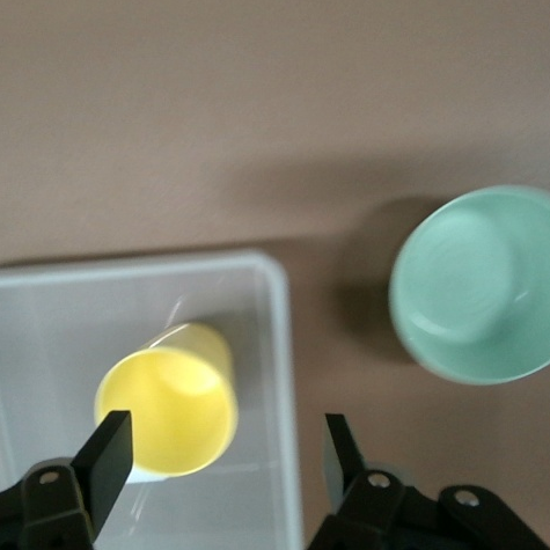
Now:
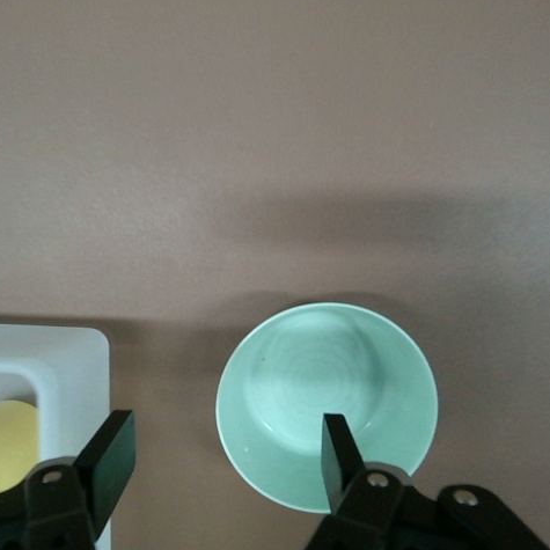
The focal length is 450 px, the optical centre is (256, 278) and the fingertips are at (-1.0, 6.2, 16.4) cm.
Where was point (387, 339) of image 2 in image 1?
[534, 222]
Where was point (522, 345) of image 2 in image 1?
out of view
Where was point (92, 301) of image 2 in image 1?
[246, 226]
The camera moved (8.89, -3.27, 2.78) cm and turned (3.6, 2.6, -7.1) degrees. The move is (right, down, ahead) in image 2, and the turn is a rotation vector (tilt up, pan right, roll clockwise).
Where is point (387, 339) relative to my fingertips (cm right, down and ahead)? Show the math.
In image 1: (534, 222)
Lens distortion: small
Corrected for the turn = (534, 222) rotated by (-3.6, -2.6, 7.1) degrees = (509, 284)
Disparity in x = 509 - 387 = 122 px
Pixels from centre = 509 - 256 = 253 px
Depth = (focal length * move right - pixels from centre * move ahead) / disparity = (450 * 8.89 - 253 * 2.78) / 122 = (4000.5 - 703.34) / 122 = 3297.16 / 122 = 27.0 cm
Right of the camera = (x - centre x) * depth / focal length = (387 - 256) * 27.0 / 450 = 7.9 cm
Down from the camera = (y - centre y) * depth / focal length = (339 - 278) * 27.0 / 450 = 3.7 cm
From the fingertips = (right, down, depth) - fingertips = (7.9, 3.7, 27.0) - (-1.0, 6.2, 16.4) = (8.9, -2.5, 10.6) cm
Between the fingers? no
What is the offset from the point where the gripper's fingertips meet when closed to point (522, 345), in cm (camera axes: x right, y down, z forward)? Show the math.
In image 1: out of view, so can't triangulate
Estimated depth ~ 28.2 cm
Right of the camera ~ 16.9 cm
Down from the camera ~ 4.3 cm
From the fingertips = (right, down, depth) - fingertips = (16.9, 4.3, 28.2) - (-1.0, 6.2, 16.4) = (17.9, -1.9, 11.8) cm
Between the fingers? no
